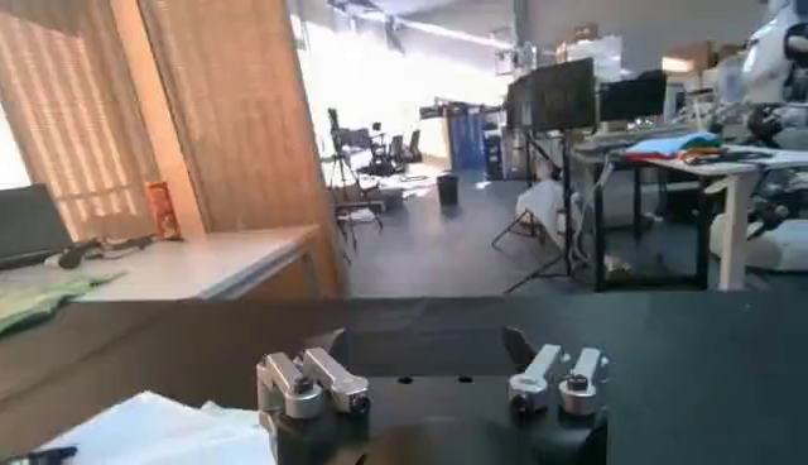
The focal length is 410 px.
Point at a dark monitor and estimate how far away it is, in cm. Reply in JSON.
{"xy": [633, 99], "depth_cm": 383.2}
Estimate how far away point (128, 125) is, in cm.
176.3
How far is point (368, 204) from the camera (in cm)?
579.7
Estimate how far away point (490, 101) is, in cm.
651.9
